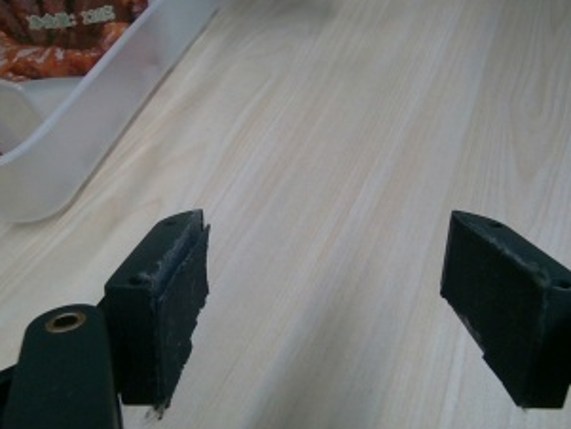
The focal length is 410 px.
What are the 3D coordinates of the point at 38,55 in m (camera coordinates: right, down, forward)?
(-0.136, -0.088, 0.228)

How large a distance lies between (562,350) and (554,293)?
1.1 cm

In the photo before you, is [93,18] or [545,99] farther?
[545,99]

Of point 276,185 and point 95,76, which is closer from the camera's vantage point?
point 95,76

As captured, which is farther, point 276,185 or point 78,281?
point 276,185

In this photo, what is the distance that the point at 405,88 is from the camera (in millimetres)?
256

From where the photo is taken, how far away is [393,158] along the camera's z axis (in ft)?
0.735

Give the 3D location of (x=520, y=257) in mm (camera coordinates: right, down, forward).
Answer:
(44, 8, 76)

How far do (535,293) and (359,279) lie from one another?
116 mm

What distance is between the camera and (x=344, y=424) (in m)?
0.152

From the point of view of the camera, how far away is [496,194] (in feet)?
0.694

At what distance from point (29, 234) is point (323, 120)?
0.534 feet

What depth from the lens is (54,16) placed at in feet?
0.701

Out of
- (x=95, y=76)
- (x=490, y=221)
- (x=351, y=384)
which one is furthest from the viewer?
(x=95, y=76)

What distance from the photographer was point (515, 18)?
0.991ft

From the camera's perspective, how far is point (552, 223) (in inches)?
7.96

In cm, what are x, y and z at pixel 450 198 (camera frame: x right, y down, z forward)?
(8.4, -0.8, 21.0)

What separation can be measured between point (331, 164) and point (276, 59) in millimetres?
94

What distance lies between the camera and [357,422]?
0.499 ft

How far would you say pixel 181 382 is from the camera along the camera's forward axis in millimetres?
159

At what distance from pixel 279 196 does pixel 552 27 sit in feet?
0.823

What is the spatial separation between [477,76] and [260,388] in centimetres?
23.1

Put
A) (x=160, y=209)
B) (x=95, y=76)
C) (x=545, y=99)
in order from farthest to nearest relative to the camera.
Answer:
(x=545, y=99), (x=160, y=209), (x=95, y=76)
